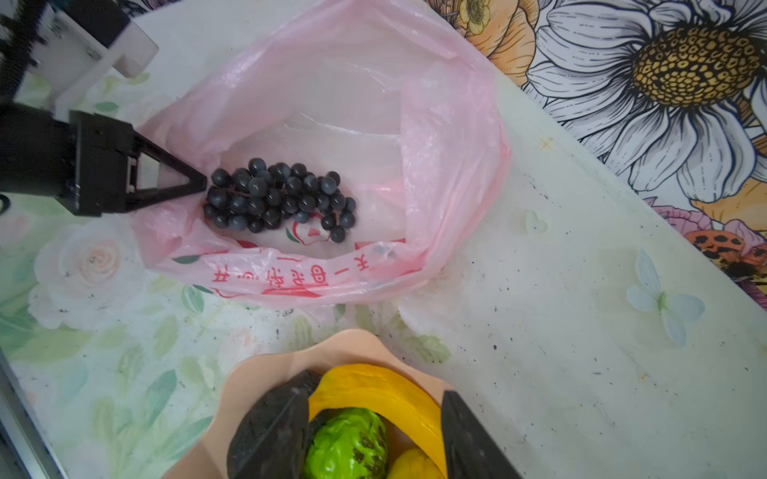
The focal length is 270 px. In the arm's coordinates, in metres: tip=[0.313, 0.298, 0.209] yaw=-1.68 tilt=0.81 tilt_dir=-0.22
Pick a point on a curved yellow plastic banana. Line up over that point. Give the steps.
Curved yellow plastic banana: at (368, 386)
Where the gripper would land: (356, 378)
Offset right in the picture ≈ 0.010 m
Offset up in the picture ≈ -0.006 m
Picture right, in the arm's axes = (cos(yaw), sin(yaw)) = (cos(-1.68), sin(-1.68)) = (-0.109, -0.994)
Picture up, in the arm's axes = (-sin(yaw), cos(yaw)) = (0.994, -0.109)
Move = offset right × picture right + offset up × picture up = 0.010 × (-0.109, -0.994) + (-0.006) × (0.994, -0.109) = (-0.007, -0.009) m
New position = tip + move = (0.313, 0.298) + (-0.007, -0.009) = (0.306, 0.289) m
Length of the move = √((-0.007)² + (-0.009)²) = 0.011 m
Lined up already (within 0.02 m)? 0.011 < 0.02, so yes
